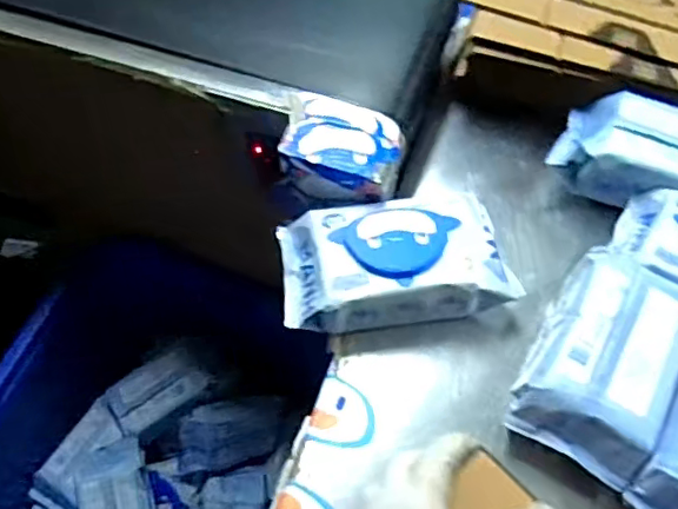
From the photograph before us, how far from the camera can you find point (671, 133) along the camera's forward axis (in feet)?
2.28

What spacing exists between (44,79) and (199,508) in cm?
80.7

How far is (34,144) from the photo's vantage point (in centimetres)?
124.7

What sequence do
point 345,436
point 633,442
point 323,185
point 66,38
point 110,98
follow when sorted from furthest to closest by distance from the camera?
1. point 110,98
2. point 66,38
3. point 323,185
4. point 345,436
5. point 633,442

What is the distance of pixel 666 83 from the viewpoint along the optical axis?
28.60 inches

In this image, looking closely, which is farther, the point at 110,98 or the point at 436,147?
the point at 110,98

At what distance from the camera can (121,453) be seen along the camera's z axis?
107.3 centimetres

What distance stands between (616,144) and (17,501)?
107.1cm

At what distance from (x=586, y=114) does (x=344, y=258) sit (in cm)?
33.9

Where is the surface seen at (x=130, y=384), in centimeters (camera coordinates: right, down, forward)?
(-35.7, 22.2, 114.7)

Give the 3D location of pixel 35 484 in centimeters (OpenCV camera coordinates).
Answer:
(-51.6, 39.2, 114.3)

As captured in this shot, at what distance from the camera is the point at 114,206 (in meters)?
1.29

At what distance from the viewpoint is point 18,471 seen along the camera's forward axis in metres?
1.11

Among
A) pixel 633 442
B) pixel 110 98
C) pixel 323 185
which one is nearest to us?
pixel 633 442

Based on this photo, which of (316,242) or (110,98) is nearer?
(316,242)

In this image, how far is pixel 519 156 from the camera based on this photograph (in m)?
0.77

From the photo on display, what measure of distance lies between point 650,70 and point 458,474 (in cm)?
52.4

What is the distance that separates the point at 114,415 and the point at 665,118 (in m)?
0.93

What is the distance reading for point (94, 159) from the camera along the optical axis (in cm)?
127.0

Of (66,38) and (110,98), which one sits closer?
(66,38)

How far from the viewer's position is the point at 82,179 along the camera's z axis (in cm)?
128.3

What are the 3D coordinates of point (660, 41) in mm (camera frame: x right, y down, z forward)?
(354, -234, 738)

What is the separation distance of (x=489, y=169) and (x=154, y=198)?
2.500 feet
